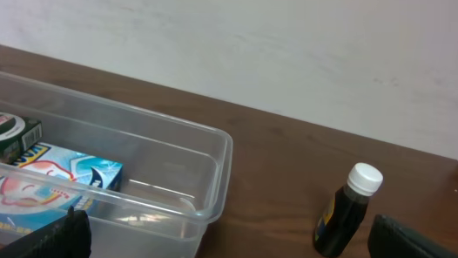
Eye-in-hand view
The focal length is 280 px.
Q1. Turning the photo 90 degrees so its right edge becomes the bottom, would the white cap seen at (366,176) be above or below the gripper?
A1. below

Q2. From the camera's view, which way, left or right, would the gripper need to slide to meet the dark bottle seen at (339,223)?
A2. right

